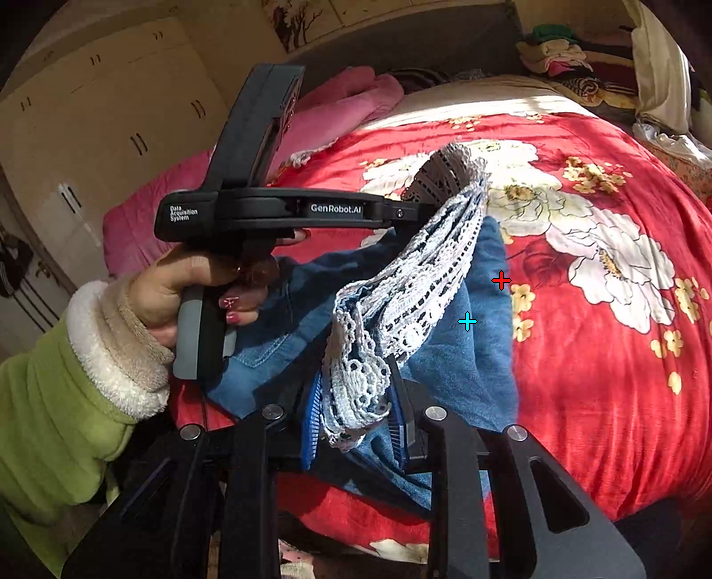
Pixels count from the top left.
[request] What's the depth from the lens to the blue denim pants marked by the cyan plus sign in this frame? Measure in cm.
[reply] ~16 cm
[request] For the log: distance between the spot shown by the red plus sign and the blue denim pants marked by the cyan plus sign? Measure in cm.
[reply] ~4 cm
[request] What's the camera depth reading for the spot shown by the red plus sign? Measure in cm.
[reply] ~17 cm
